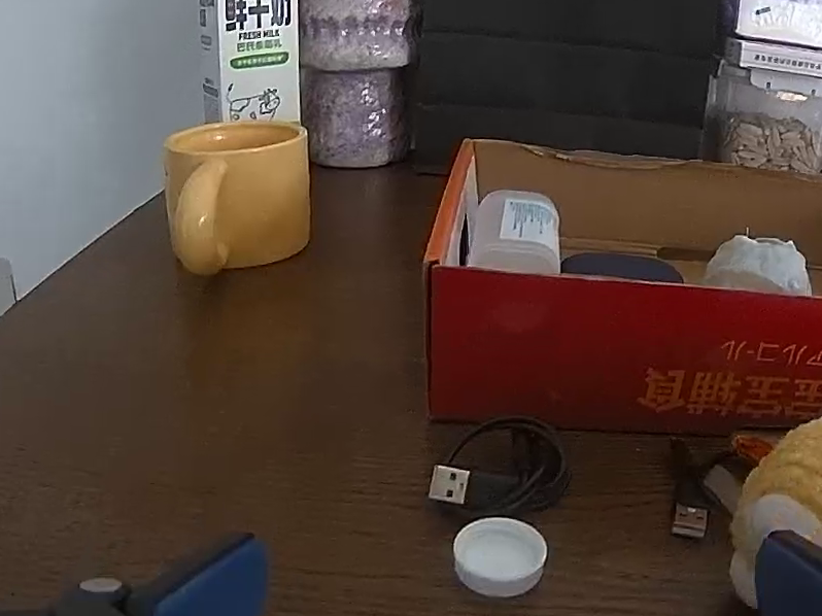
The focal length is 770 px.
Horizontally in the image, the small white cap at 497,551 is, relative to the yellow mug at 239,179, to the right.
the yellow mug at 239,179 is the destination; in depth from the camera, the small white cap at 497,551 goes farther
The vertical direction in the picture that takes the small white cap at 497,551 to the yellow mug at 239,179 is up.
